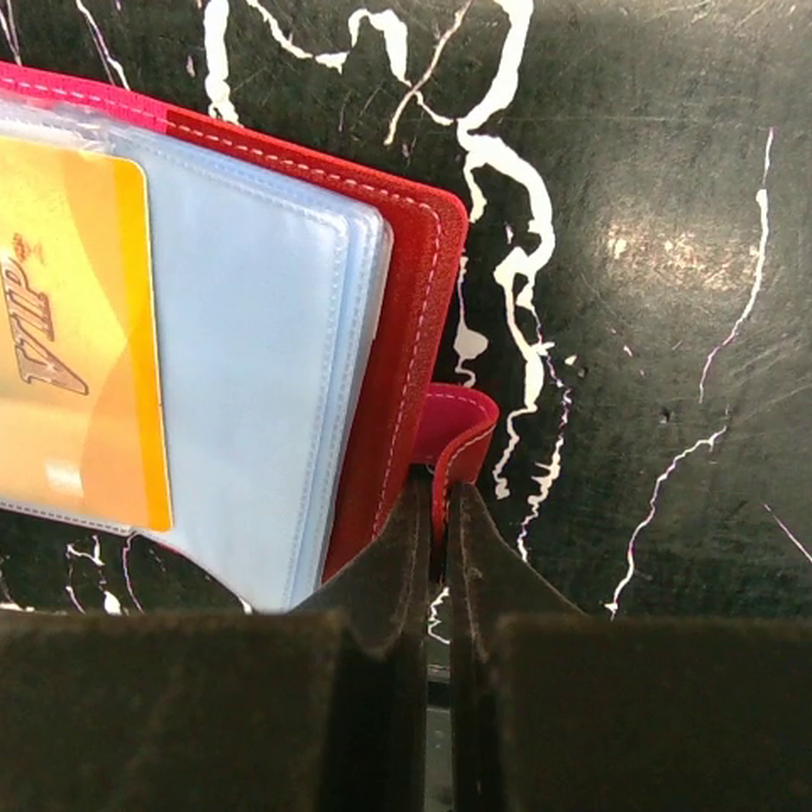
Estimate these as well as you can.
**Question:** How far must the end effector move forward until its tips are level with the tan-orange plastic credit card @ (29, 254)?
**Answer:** 2.2 cm

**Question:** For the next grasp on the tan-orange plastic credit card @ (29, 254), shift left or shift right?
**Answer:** Left

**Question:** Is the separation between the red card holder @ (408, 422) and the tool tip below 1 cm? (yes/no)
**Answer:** No

